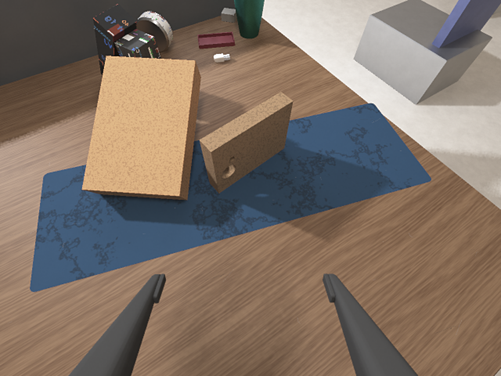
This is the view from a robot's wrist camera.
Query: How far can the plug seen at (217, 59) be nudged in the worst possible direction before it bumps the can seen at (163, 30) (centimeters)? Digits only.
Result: 11.4
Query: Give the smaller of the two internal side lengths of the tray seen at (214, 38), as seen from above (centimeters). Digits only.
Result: 4.5
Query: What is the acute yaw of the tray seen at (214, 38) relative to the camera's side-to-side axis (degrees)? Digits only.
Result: 10
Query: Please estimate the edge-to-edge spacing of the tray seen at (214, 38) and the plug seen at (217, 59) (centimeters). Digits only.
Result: 5.0
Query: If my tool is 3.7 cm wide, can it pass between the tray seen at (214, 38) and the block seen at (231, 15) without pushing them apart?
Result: yep
